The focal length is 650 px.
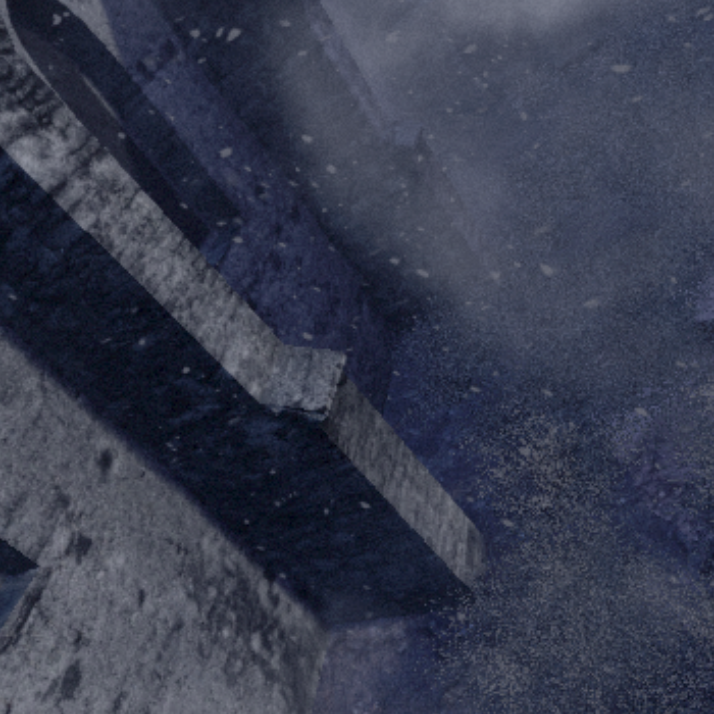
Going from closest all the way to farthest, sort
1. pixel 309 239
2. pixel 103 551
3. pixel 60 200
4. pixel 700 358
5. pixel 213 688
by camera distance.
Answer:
pixel 60 200 → pixel 103 551 → pixel 213 688 → pixel 700 358 → pixel 309 239

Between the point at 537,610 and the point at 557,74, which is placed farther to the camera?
the point at 557,74

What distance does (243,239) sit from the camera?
6.67m

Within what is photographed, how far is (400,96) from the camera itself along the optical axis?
1357cm

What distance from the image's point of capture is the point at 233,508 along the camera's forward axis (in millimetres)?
4821

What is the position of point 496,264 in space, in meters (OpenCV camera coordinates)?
(1.54, -1.01, 8.16)

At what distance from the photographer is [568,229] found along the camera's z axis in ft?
28.2

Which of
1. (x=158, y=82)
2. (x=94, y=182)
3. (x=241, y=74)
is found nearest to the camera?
(x=94, y=182)

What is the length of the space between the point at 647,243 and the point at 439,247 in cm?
215

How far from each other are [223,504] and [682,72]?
8.06 meters

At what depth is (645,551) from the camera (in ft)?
14.8

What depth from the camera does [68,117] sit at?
12.1 ft

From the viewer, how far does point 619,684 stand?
371 cm

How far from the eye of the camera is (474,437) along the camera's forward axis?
6.20 metres

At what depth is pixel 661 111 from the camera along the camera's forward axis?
28.7 ft

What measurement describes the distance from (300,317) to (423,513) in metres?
2.98

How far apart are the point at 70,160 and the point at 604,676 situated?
414 cm

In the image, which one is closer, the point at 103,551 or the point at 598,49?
the point at 103,551

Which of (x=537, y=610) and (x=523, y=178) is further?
(x=523, y=178)

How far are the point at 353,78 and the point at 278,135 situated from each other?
0.96 meters

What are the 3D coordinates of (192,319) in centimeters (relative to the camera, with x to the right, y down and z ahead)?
(-100, -21, 386)

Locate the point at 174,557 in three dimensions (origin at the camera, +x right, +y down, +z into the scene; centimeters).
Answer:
(-133, 146, 443)

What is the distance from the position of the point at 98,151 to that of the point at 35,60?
2.62 metres
